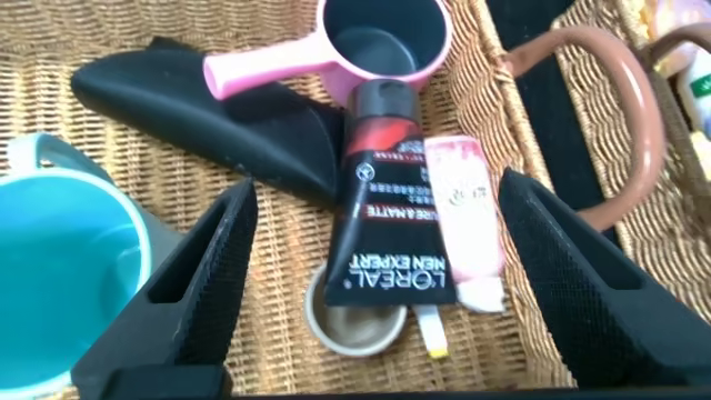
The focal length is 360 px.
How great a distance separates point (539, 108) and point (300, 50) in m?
0.21

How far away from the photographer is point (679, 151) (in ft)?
0.74

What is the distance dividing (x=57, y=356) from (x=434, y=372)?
0.20 metres

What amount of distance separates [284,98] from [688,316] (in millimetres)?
212

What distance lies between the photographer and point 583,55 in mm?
291

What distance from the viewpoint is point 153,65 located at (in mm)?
217

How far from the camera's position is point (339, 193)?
207 mm

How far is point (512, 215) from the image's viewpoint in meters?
0.11

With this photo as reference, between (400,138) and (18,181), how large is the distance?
173 millimetres

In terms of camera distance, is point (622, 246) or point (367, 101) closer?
point (367, 101)

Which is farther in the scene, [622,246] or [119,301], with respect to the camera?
[622,246]

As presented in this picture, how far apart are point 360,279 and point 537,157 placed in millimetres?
124

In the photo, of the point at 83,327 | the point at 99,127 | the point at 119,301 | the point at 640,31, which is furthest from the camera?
the point at 640,31

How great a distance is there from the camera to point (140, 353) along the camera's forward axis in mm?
67

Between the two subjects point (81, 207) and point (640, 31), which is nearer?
point (81, 207)

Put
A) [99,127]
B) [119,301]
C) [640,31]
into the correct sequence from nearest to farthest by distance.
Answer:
[119,301]
[99,127]
[640,31]

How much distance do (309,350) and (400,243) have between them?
3.51 inches

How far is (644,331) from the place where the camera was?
6.7 centimetres

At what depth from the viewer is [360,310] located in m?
0.20

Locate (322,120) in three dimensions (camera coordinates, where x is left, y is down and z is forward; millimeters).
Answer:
(17, -50, 232)

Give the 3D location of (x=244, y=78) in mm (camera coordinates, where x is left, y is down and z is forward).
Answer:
(56, -65, 194)

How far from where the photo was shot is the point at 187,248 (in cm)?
9.2

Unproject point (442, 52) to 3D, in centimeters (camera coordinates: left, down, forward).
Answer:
(-5.9, -9.1, 22.4)
